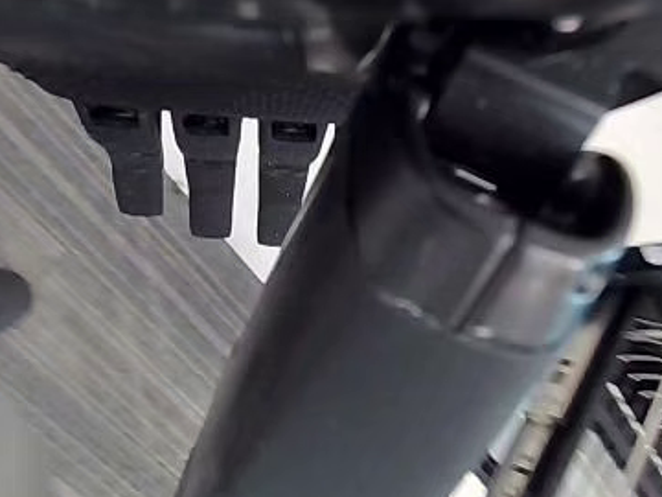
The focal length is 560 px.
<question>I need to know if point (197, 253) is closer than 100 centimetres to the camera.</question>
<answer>yes</answer>
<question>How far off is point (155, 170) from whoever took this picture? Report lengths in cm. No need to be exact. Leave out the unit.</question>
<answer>14</answer>
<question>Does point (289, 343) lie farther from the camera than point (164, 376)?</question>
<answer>no</answer>
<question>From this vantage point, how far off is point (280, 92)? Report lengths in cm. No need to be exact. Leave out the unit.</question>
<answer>7</answer>
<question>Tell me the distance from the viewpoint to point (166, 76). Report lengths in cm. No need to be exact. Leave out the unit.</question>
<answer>6</answer>
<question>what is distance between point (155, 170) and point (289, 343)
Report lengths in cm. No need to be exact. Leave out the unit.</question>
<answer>10</answer>
